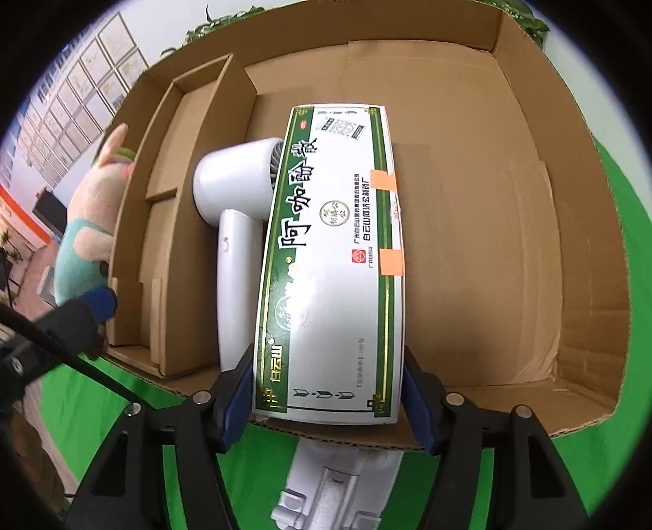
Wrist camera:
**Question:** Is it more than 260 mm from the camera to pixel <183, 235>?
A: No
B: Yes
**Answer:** A

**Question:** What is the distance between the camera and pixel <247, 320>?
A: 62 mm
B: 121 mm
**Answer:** B

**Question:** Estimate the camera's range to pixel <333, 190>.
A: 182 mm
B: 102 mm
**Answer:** B

